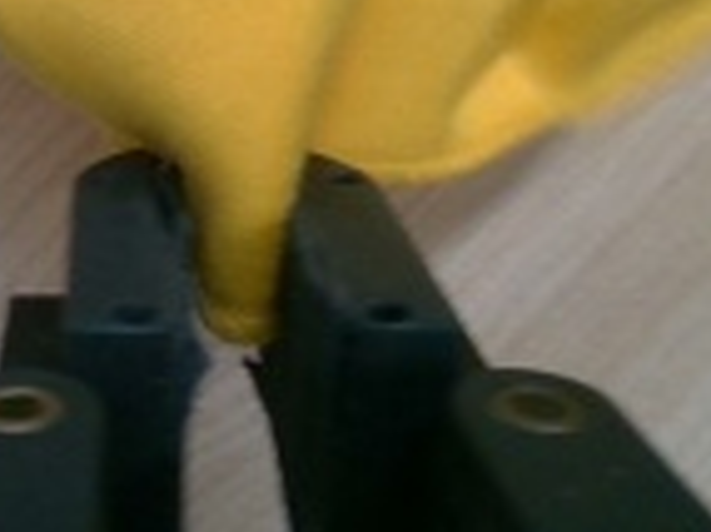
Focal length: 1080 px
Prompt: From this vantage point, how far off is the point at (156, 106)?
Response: around 3.6 inches

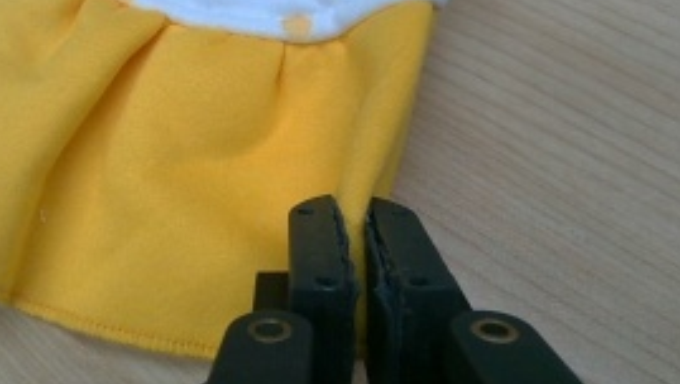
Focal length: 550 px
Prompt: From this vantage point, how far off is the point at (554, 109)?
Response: around 5.2 inches

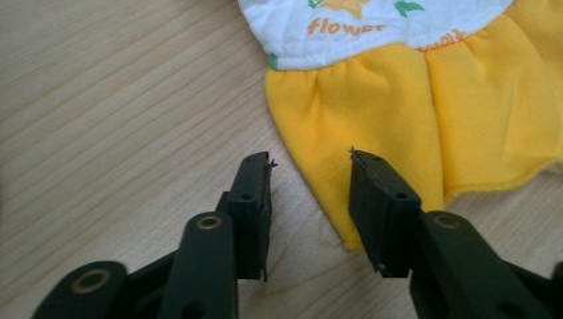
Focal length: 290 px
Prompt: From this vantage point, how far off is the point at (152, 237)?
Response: around 4.3 inches

